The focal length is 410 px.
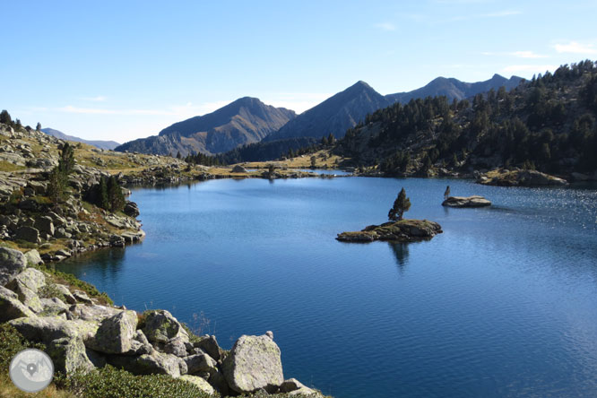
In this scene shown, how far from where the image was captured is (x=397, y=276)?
2948 inches

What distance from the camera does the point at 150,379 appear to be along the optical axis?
78.3 ft

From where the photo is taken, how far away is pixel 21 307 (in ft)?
84.5

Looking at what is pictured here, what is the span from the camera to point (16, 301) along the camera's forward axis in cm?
2600

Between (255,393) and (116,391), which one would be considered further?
(255,393)

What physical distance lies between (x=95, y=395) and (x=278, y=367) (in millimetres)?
14512

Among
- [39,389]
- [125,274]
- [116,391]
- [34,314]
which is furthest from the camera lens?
[125,274]

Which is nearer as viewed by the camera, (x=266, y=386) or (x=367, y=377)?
(x=266, y=386)

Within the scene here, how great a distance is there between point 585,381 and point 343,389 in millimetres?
23903

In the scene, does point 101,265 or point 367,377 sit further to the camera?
point 101,265

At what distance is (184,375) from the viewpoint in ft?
92.0

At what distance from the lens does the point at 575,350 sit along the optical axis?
46.7m

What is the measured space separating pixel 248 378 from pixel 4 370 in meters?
15.0

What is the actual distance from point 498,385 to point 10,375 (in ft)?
130

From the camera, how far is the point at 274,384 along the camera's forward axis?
30.8 metres

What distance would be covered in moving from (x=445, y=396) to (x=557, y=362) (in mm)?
15276

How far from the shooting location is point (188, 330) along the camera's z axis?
43.2 meters

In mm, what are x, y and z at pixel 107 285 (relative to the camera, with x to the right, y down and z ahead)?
(-31398, 14191, 67938)

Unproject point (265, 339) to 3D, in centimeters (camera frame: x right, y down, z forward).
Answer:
(-264, 1133, 3344)

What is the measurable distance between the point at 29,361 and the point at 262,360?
54.3ft

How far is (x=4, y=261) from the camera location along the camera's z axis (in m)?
32.7

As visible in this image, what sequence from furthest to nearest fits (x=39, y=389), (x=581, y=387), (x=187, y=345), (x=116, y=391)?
(x=581, y=387)
(x=187, y=345)
(x=116, y=391)
(x=39, y=389)

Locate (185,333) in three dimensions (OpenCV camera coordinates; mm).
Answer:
(-10029, 11932, 36625)
